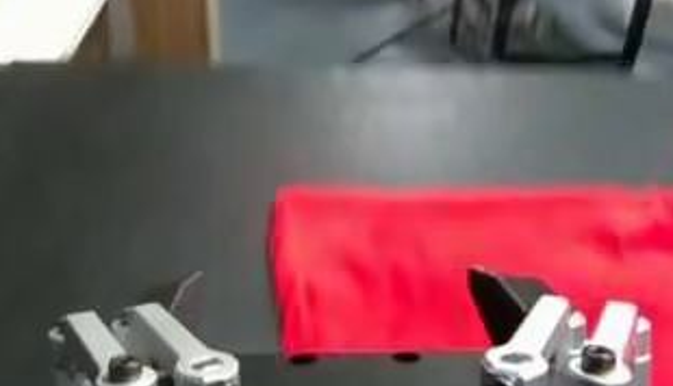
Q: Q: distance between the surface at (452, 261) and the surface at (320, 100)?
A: 22.9 centimeters
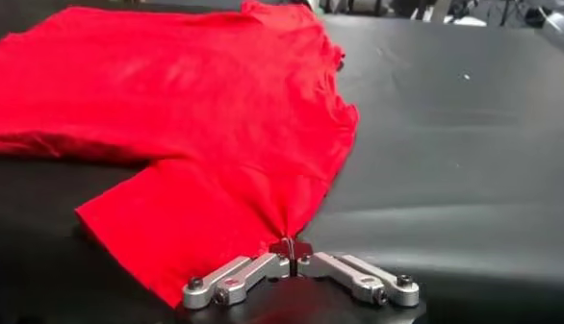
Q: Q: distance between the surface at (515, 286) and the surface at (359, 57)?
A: 35.2 centimeters
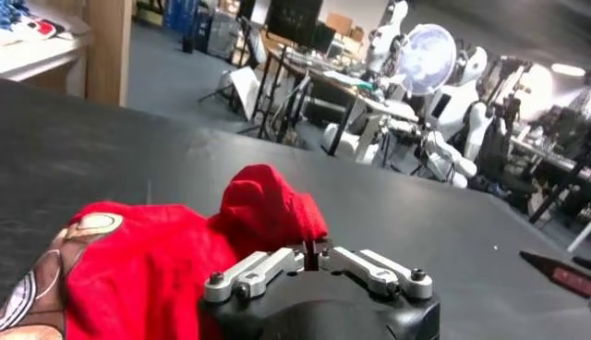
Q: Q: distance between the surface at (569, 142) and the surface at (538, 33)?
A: 448.6 centimeters
